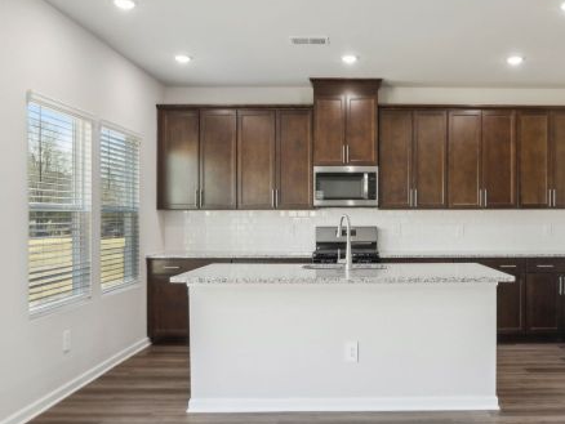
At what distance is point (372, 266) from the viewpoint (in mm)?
4161

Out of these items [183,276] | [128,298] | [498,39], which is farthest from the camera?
[128,298]

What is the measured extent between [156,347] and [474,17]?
4.09m

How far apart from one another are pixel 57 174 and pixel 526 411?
11.6 ft

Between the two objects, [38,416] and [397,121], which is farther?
[397,121]

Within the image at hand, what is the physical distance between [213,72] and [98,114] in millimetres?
1339

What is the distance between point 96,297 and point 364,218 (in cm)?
284

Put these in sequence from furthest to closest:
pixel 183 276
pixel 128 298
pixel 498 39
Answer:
1. pixel 128 298
2. pixel 498 39
3. pixel 183 276

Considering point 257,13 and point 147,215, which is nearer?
point 257,13

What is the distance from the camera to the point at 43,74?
3.92 metres

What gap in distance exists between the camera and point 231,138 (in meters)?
6.03

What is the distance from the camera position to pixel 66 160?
4.23 metres

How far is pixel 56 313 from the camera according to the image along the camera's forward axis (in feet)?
13.2

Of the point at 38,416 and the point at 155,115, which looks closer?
the point at 38,416

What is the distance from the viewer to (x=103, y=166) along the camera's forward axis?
4.83 metres

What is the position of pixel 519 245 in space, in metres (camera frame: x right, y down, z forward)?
(2.59, 0.37, 5.93)

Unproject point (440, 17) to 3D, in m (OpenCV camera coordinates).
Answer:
(1.12, -1.37, 3.93)

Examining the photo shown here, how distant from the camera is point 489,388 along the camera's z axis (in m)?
3.57

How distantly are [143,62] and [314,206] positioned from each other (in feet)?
6.89

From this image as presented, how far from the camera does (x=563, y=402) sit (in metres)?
3.60

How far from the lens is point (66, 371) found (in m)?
4.14

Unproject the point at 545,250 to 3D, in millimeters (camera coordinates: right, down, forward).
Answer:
(2806, 413, 5756)

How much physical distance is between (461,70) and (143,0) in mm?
2983
